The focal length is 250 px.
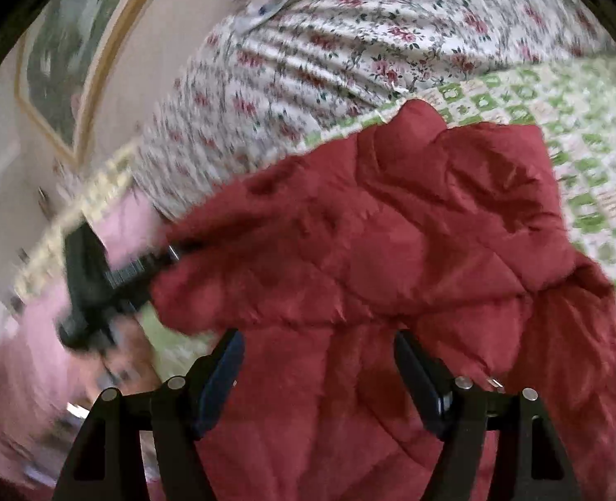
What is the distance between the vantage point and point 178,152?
1.879ft

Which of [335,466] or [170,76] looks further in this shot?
[170,76]

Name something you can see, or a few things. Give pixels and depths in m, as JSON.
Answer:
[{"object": "small metal fastener", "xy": [494, 381], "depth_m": 0.112}, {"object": "red quilted jacket", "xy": [393, 270], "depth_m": 0.198}]

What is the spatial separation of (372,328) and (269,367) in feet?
0.396

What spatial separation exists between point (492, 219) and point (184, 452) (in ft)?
0.770

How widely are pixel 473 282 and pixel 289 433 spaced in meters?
0.202

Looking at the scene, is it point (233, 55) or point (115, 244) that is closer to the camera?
point (233, 55)

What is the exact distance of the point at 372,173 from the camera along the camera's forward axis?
0.327 m

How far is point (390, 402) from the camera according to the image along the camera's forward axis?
0.495ft

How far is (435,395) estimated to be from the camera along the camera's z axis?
63 millimetres

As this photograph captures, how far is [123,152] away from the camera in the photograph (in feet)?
2.244

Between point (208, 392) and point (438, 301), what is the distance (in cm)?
15.6

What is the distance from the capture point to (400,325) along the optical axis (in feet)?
0.616

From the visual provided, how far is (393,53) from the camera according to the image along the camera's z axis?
0.318 meters

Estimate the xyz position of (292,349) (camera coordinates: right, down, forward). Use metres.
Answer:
(-0.016, 0.100, 0.244)

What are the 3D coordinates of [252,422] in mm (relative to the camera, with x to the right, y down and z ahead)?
(-60, 179, 217)

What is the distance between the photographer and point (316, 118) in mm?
454
